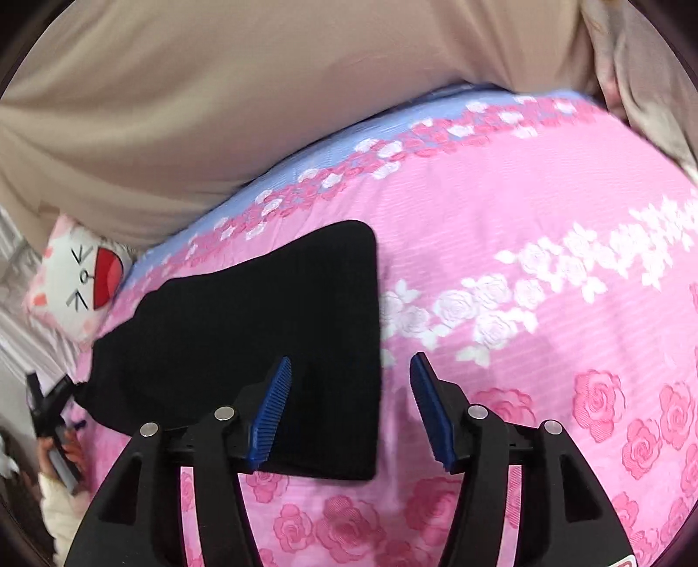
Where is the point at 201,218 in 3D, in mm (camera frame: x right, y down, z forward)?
(-340, -175, 547)

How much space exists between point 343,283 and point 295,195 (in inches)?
9.79

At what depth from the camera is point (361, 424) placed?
14.2cm

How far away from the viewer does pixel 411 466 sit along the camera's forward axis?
12.1cm

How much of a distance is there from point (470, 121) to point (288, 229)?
1.066 ft

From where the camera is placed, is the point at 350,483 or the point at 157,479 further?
the point at 350,483

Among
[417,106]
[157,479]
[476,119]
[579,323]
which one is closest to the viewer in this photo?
[157,479]

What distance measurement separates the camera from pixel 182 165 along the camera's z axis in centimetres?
39.7

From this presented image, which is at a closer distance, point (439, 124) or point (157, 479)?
point (157, 479)

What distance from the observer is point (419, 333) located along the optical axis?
16.8 cm

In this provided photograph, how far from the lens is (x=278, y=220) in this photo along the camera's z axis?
363 millimetres

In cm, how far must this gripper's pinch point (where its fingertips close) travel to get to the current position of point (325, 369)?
4.4

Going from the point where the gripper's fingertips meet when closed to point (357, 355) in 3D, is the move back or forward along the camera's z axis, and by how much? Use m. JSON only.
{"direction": "forward", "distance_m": 0.041}

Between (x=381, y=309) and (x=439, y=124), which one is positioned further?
(x=439, y=124)

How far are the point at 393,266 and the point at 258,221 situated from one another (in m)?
0.261

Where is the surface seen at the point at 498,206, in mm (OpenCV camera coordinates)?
(137, -80, 212)

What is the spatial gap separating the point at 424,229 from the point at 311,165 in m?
0.292

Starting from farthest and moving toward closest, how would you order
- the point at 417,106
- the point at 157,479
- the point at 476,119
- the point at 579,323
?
the point at 417,106 > the point at 476,119 > the point at 579,323 > the point at 157,479

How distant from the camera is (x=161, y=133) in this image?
0.319m

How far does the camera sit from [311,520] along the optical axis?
0.119 m

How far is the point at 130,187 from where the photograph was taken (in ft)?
1.351

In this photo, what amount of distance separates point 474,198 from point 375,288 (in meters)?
0.141

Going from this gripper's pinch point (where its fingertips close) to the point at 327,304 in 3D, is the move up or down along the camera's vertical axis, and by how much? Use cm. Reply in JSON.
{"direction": "up", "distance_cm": 2.9}

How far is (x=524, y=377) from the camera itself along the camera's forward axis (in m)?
0.123

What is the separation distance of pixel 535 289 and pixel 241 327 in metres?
0.223

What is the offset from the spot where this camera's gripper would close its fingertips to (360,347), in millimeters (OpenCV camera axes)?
(7, -2, 44)

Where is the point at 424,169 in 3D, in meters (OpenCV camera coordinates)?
(0.094, -0.152, 0.298)
